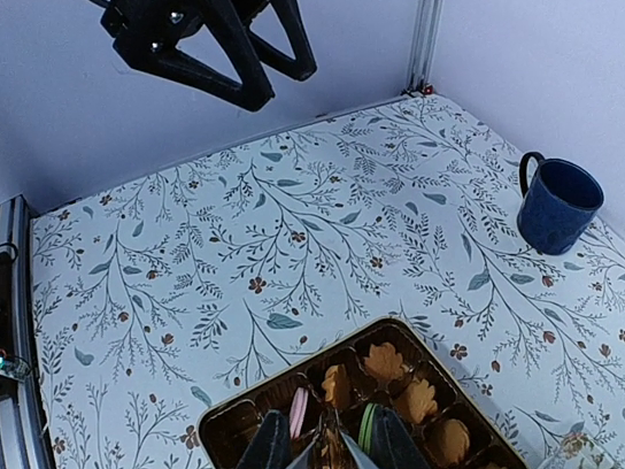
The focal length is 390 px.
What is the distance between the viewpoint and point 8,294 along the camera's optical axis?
35.5 cm

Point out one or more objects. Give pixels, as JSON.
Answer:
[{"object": "brown cookie", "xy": [329, 458]}]

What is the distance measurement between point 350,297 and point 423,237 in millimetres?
117

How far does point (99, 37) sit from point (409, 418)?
0.534m

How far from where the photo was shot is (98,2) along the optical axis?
21.5cm

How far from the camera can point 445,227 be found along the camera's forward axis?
1.454 ft

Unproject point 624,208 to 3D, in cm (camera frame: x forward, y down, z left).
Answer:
(43.0, -3.2, -43.9)

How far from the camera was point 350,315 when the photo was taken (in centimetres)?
36.7

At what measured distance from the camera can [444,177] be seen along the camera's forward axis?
50.4 centimetres

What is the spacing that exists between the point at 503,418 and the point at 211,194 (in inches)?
15.99

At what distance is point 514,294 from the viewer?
379 millimetres

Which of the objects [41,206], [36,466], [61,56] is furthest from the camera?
[41,206]

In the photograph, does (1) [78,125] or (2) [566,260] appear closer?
(2) [566,260]

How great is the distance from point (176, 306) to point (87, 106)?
0.310 meters

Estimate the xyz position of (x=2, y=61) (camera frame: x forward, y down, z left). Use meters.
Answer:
(0.349, -0.209, 0.389)

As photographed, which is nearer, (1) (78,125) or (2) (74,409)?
(2) (74,409)

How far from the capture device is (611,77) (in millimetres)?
379

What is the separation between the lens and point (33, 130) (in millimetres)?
432
